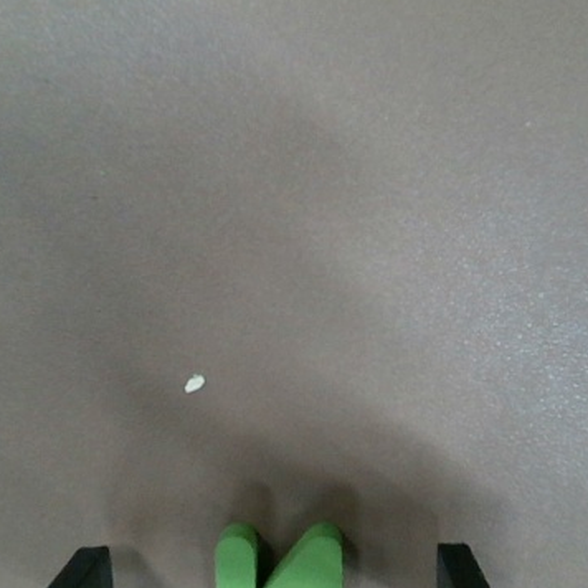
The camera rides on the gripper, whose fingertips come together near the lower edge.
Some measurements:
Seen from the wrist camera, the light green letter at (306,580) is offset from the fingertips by 0.3 inches to the right.
